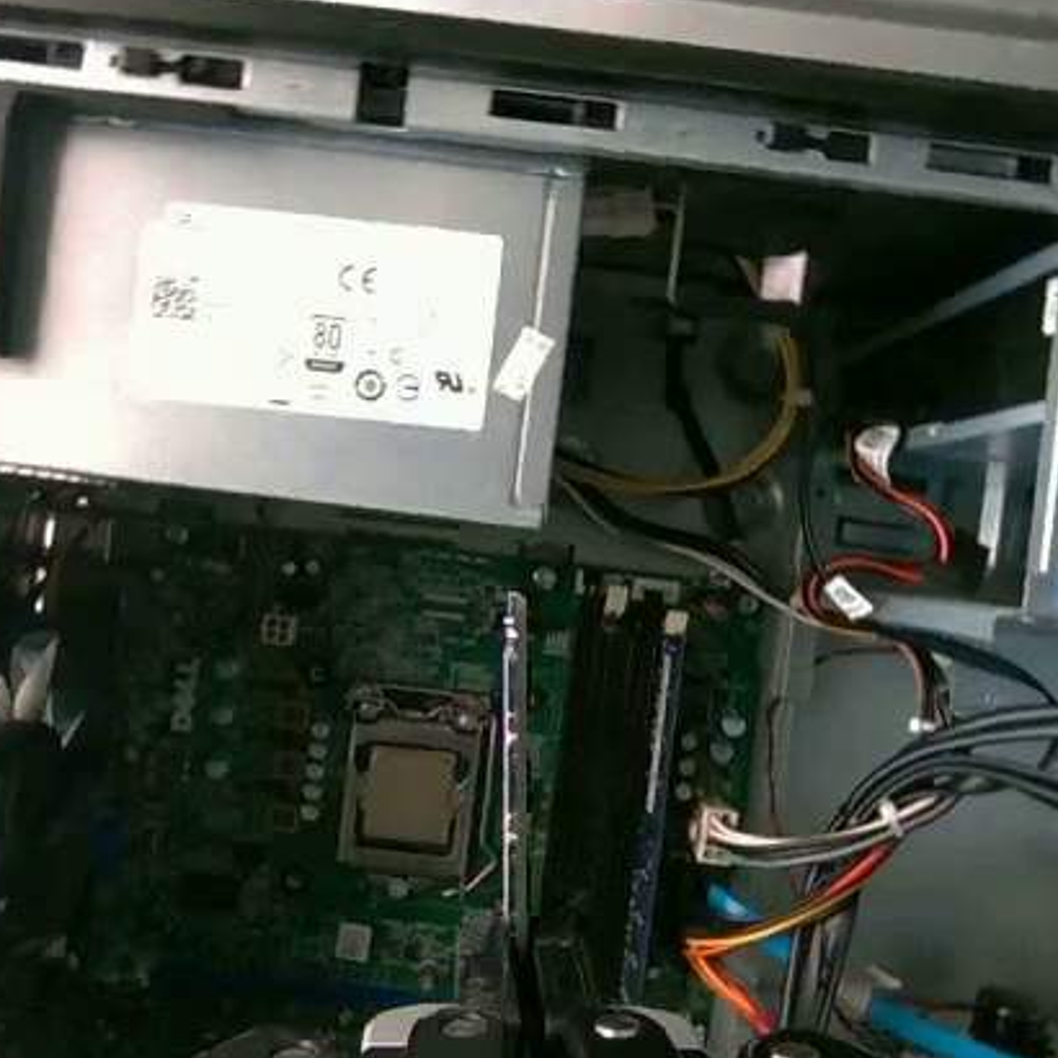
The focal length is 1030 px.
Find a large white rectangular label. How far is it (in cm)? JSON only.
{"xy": [318, 318], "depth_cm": 22.2}
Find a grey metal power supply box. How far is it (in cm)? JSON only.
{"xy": [50, 212], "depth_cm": 22.1}
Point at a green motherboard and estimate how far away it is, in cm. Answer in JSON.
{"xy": [241, 780], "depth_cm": 36.5}
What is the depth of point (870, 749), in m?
0.379
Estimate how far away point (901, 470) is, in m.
0.320
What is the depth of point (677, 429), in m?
0.372
